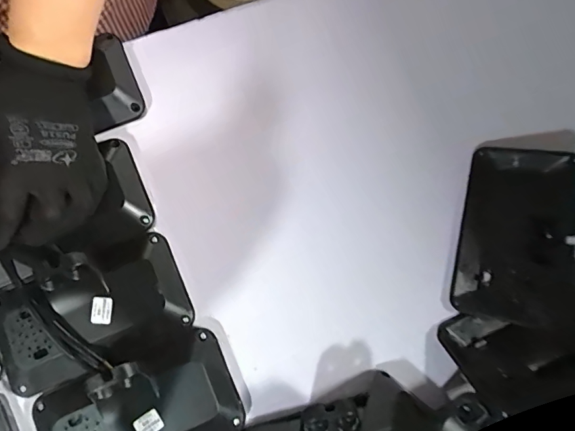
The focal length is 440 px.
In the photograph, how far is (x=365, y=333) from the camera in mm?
402

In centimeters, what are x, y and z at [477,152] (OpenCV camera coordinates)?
(18.1, -6.1, 43.9)

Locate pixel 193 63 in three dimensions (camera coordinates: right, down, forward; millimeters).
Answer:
(-97, -156, 442)

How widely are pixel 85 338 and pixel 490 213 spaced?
0.381 meters

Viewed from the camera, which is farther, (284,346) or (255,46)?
(255,46)

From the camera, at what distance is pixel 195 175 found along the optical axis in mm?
426

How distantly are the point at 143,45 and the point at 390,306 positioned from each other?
13.44 inches

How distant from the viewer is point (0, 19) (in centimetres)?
43.6

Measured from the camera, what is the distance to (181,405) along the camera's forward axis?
34.6 centimetres

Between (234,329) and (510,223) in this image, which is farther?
(510,223)

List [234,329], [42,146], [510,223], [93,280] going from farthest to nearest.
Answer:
[510,223], [234,329], [93,280], [42,146]

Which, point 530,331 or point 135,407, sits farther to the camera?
point 530,331

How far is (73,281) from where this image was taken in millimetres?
345

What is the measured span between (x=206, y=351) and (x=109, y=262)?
11.1cm

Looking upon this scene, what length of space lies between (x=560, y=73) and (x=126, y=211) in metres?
0.350

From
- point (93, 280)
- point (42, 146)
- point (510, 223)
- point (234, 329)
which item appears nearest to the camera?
point (42, 146)

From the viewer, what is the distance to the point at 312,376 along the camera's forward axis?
1.280 feet

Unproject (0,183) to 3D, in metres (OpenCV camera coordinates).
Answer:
(-0.214, -0.024, 0.311)

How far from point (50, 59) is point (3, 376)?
26.3 cm

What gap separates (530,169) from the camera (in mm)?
429

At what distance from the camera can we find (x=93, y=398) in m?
0.325

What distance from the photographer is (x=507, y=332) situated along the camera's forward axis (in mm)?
405

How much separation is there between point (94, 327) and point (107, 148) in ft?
0.513
